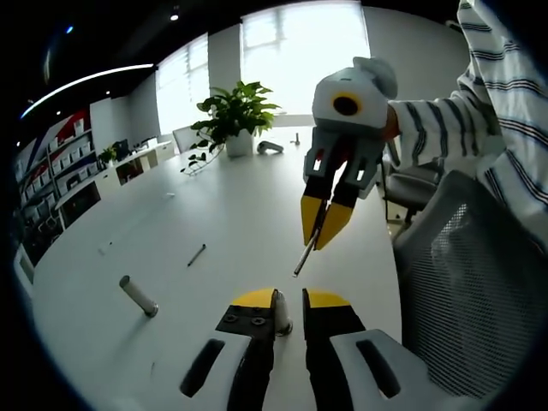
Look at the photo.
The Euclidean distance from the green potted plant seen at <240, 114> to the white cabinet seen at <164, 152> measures 259.8 cm.
